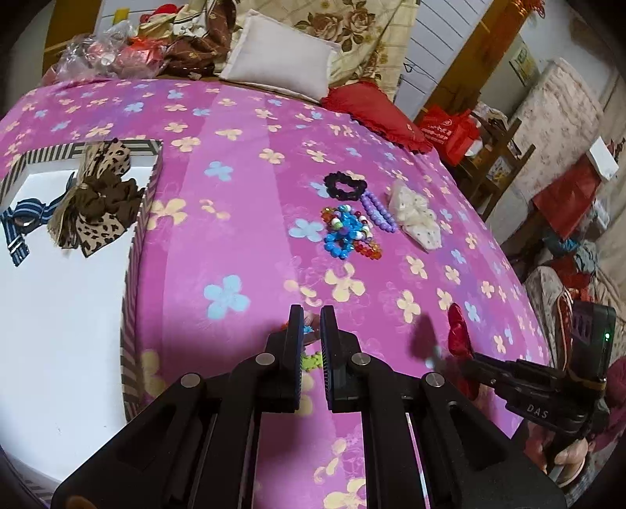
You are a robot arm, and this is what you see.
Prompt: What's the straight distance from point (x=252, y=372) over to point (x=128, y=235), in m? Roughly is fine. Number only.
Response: 0.18

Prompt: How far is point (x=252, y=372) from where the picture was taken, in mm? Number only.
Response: 71

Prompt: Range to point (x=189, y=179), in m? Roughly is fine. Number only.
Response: 0.24

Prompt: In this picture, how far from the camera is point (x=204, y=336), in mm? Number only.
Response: 154

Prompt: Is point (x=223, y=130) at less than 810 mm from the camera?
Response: Yes.

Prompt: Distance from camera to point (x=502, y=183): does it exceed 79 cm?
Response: Yes.

